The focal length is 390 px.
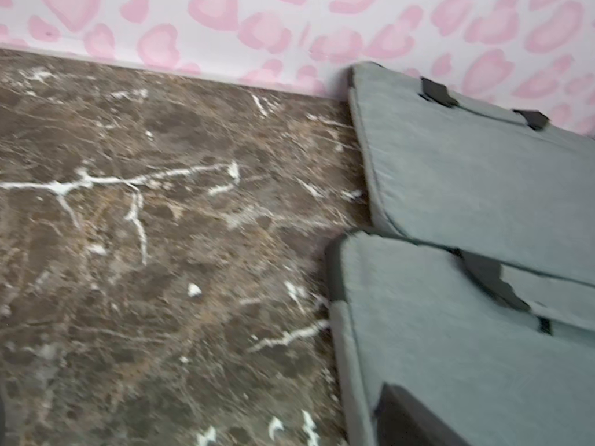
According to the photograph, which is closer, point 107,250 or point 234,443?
point 234,443

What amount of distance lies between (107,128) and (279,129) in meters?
0.204

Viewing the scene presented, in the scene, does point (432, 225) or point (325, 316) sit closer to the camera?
point (325, 316)

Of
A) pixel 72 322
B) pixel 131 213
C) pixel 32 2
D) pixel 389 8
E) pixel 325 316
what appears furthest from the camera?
pixel 389 8

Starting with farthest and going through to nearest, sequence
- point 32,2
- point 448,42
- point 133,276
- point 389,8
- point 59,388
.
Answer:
point 448,42 > point 389,8 > point 32,2 > point 133,276 > point 59,388

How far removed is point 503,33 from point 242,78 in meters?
0.374

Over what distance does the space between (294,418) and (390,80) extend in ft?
1.457

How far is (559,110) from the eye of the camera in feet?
2.608

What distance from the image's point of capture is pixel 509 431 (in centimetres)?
32.0

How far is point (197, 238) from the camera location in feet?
1.081

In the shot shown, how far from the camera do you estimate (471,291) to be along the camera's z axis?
380mm

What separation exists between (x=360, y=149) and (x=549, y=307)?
225 millimetres

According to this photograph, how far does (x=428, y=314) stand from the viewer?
34.5 centimetres

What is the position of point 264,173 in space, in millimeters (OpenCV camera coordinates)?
(-37, -49, 415)

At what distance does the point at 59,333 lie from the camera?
236 mm

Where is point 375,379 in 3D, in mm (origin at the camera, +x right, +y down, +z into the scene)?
(47, 96, 295)

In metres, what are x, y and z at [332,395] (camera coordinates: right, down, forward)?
(0.020, 0.113, 0.305)

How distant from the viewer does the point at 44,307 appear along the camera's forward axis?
0.787 feet

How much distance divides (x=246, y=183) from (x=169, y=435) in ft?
0.742

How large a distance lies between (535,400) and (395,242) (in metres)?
0.133

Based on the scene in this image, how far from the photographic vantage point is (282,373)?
0.296m

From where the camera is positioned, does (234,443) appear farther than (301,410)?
No

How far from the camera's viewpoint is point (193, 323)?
285 mm
